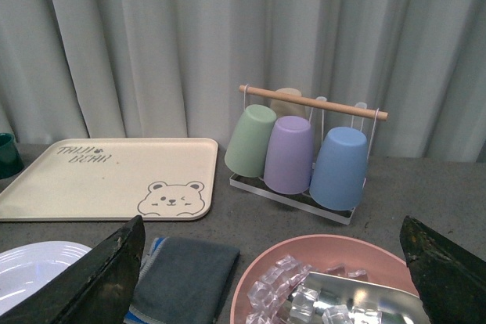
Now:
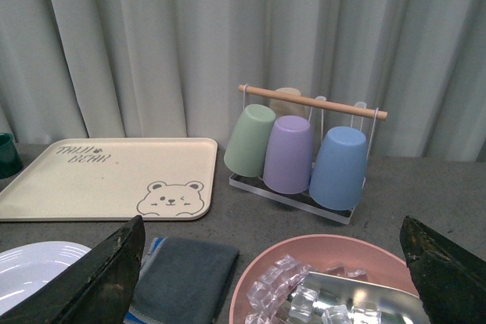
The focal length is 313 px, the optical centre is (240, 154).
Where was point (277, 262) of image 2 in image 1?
[278, 262]
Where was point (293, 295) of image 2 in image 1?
[293, 295]
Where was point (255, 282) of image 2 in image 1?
[256, 282]
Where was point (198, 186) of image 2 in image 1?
[199, 186]
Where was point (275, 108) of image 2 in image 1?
[275, 108]
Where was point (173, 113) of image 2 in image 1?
[174, 113]
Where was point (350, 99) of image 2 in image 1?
[350, 100]
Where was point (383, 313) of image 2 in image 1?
[383, 313]
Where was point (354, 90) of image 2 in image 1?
[354, 91]
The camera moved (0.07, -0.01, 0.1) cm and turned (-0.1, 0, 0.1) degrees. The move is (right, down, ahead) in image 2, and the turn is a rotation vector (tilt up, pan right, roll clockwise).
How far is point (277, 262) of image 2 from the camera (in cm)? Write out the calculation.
Match in image 1: (278, 262)
Lens distortion: small
With the camera's turn undone = (278, 262) rotated by (0.1, 0, -0.1) degrees = (278, 261)
Disparity in x = 278 - 277 = 1 px, too small to triangulate
Estimated depth ~ 33.3 cm
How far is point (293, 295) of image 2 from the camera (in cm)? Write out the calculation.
Match in image 1: (293, 295)
Lens distortion: small
With the camera's turn undone = (293, 295) rotated by (0.1, 0, -0.1) degrees = (293, 294)
Disparity in y = 294 - 295 = -1 px, too small to triangulate
Estimated depth ~ 30.5 cm
